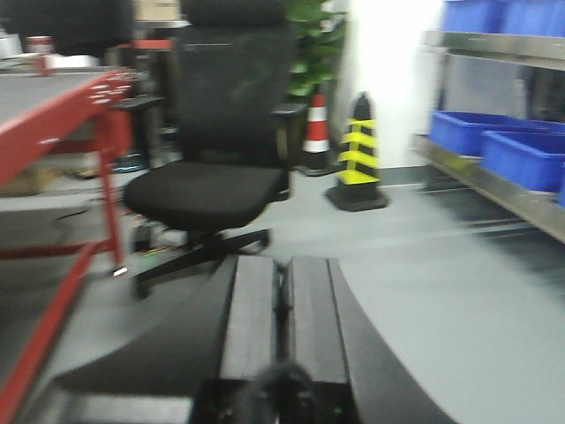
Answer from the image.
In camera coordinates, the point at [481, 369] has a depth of 127cm.
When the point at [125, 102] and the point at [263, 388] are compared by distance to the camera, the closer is the point at [263, 388].
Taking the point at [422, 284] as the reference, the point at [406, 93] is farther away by 86cm.
